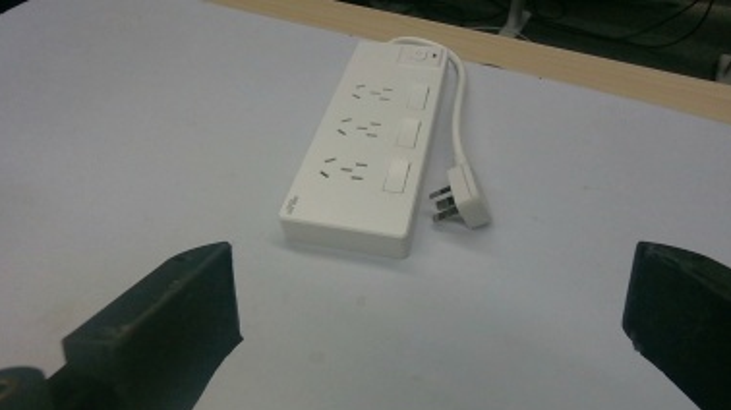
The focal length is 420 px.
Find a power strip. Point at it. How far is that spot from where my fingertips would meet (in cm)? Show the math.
Where the fingertips would meet: at (423, 256), depth ≈ 11.2 cm
Power strip: at (360, 147), depth ≈ 30.7 cm
Ahead = object depth - fingertip depth = 30.7 - 11.2 = 19.5 cm
Right of the fingertips ≈ -3.0 cm
Down from the fingertips ≈ -6.7 cm
Distance = √(ahead² + right² + down²) = √(19.5² + (-3.0)² + (-6.7)²) = 20.8 cm
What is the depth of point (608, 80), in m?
0.42
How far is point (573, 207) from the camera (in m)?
0.30
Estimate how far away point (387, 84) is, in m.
0.35
